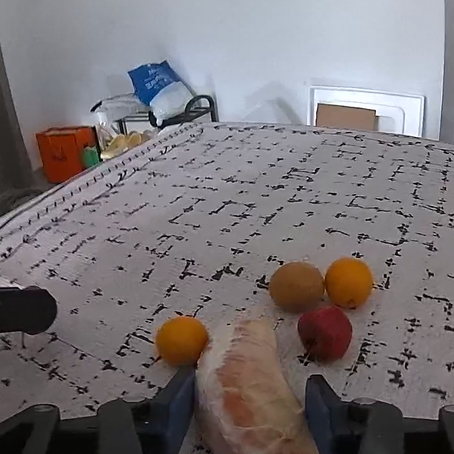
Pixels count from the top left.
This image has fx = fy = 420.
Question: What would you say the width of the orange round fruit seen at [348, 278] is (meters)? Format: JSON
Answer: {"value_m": 0.024}

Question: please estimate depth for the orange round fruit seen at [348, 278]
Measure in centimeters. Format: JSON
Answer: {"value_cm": 20.4}

